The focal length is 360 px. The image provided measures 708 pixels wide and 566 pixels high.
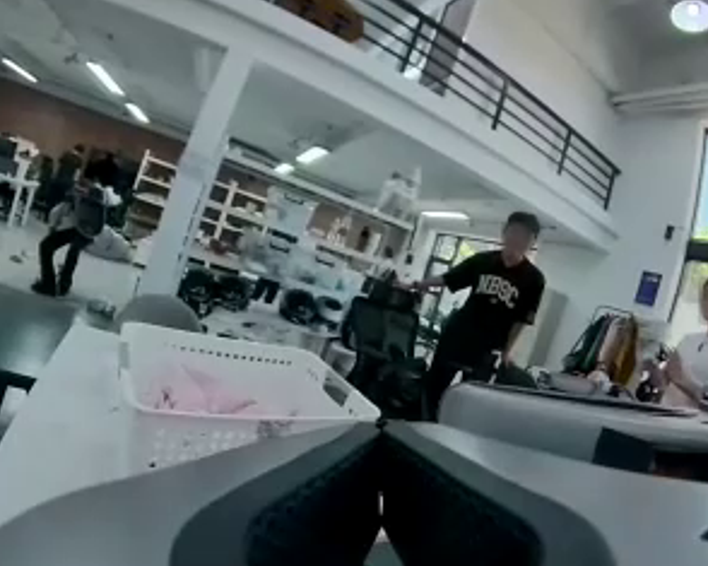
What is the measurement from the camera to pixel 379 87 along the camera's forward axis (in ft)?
9.428

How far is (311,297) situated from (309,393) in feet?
8.933

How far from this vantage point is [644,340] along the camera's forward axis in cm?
378.6

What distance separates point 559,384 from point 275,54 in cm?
308.4

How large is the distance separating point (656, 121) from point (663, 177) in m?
0.957

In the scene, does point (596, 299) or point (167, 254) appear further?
point (596, 299)

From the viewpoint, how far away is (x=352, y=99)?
2.851 meters

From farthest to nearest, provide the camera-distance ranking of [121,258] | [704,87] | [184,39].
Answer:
[121,258] → [704,87] → [184,39]

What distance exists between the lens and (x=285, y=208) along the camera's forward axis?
296.0cm

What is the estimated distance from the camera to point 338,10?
2951 millimetres

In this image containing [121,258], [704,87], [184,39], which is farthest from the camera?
[121,258]

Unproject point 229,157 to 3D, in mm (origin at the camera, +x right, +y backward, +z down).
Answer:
(-1016, -2774, -995)

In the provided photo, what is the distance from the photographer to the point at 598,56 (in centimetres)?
401.2

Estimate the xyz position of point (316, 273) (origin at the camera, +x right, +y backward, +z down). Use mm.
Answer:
(-328, -3193, -81)

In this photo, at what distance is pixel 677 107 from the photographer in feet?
11.974

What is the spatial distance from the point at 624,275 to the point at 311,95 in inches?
183.67

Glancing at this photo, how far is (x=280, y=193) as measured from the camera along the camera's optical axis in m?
2.925

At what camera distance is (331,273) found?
3.250 m

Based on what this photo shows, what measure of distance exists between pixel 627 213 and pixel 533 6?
3.199 m

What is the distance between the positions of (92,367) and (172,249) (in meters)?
2.113

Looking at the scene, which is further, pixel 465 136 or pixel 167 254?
pixel 465 136

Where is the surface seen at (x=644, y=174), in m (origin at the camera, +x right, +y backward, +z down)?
(4.231, -4.245, -1.495)
